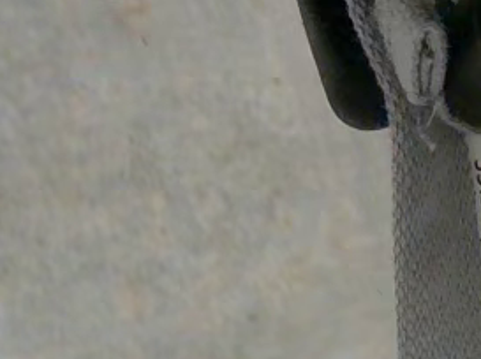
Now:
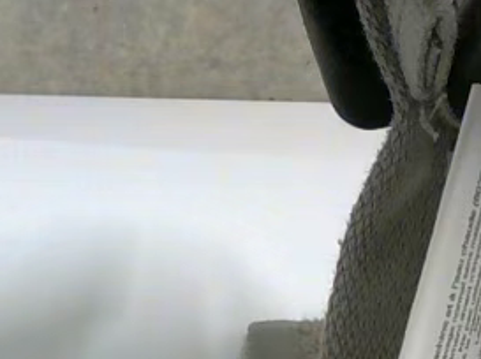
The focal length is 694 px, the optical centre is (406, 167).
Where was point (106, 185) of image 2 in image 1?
out of view
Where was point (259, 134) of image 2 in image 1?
out of view
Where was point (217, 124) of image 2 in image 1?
out of view
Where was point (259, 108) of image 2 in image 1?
out of view
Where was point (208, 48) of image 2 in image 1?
out of view
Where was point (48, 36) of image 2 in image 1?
out of view
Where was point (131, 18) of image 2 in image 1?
out of view
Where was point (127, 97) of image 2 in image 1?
out of view
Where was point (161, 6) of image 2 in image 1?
out of view
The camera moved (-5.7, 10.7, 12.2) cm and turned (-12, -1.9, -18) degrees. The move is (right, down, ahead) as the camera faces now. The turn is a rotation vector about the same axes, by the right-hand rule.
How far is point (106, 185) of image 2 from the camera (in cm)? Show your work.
Same point in image 1: out of view, so can't triangulate
Depth ≈ 32.1 cm
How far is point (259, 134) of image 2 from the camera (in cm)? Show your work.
Same point in image 1: out of view, so can't triangulate
Depth ≈ 45.7 cm
